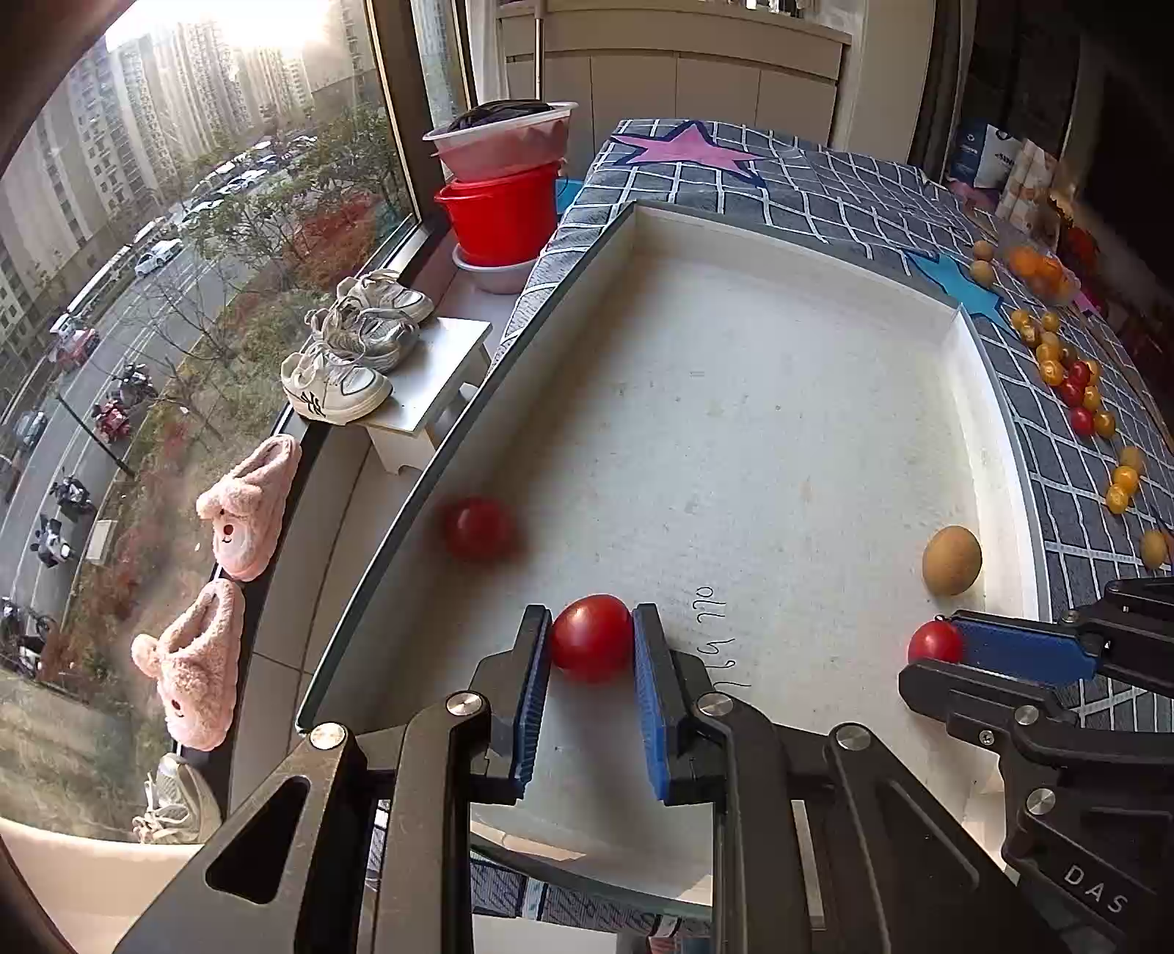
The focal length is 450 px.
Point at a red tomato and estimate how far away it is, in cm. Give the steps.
Location: (593, 630)
Edges: (591, 596), (594, 681)
Apparent size = sqrt((594 - 591)**2 + (681 - 596)**2) = 85 px
Actual size ~ 2.2 cm
Depth = focal length * actual size / apparent size = 450 * 2.2 / 85 = 11.6 cm
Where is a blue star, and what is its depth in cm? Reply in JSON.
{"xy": [943, 269], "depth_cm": 26.7}
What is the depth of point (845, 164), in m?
0.404
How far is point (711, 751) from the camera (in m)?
0.072
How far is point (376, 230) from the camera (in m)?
1.109
